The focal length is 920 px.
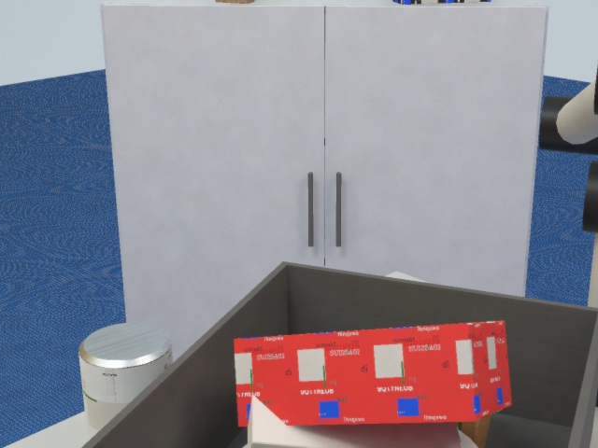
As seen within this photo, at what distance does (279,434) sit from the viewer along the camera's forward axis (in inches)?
25.34

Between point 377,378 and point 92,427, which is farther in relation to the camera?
point 92,427

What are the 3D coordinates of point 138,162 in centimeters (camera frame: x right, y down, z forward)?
(-34.3, -13.1, 199.3)

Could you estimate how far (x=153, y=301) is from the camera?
6.914 ft

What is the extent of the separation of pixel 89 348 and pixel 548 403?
40.3 cm

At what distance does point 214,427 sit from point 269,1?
1.331 meters

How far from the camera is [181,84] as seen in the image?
1.929 meters

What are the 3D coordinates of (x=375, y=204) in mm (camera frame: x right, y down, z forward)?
(166, -42, 2008)

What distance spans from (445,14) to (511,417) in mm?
1194

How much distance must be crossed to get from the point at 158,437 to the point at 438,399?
0.213 m

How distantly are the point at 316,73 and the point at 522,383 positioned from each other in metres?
1.193

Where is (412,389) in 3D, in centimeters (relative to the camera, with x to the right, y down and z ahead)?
(7.5, 11.0, 61.0)

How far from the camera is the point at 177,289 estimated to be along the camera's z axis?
2095mm

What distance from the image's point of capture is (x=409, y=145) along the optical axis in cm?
195.8

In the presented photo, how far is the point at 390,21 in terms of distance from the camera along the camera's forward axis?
1869 millimetres

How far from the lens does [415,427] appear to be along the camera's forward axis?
26.51 inches

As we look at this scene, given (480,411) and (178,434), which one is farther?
(178,434)

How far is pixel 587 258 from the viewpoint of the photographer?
9.261 feet

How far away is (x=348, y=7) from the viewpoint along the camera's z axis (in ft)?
6.110

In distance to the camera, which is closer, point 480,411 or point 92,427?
point 480,411

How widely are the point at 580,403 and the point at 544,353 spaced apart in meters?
0.169
